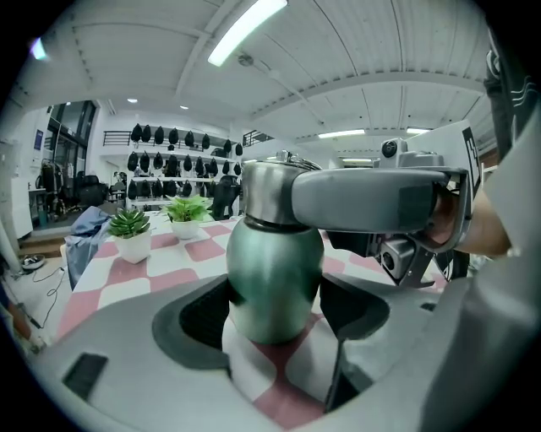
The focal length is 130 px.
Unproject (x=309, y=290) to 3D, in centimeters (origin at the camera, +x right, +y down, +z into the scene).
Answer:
(2.8, 5.8, 8.6)

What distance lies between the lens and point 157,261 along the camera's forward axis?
0.523 ft

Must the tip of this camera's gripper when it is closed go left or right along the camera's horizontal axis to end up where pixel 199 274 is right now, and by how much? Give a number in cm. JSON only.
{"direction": "left", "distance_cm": 11.0}

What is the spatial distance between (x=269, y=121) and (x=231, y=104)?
1177 mm

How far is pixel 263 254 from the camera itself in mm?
76

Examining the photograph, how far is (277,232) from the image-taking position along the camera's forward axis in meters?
0.08

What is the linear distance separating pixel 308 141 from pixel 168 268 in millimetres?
4794

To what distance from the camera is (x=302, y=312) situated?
3.45 inches

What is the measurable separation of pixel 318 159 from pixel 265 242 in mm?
5496

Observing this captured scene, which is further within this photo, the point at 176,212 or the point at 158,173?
the point at 158,173

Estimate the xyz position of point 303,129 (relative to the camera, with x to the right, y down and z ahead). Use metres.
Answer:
(0.965, -2.621, 3.461)

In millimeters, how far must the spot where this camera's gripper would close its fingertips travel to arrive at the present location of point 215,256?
147

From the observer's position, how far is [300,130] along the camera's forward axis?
11.567ft

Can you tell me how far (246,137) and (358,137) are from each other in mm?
5315

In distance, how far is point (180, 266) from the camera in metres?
0.16

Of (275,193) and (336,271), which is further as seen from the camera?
(336,271)

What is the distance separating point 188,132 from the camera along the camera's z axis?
1637 mm

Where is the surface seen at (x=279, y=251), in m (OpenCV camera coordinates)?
(0.004, 0.023, 0.075)

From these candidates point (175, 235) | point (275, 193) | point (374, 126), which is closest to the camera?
point (275, 193)

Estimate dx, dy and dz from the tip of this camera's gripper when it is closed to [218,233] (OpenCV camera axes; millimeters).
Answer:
(-148, -3, 203)

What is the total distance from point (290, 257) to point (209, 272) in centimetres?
14.6

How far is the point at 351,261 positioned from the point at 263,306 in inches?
8.10

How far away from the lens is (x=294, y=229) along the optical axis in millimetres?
79

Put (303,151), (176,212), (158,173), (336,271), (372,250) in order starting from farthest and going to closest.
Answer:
(303,151)
(158,173)
(176,212)
(336,271)
(372,250)

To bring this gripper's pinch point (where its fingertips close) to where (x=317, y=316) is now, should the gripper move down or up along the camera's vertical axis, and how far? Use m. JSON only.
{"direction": "down", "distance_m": 0.051}

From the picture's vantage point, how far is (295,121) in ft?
9.86
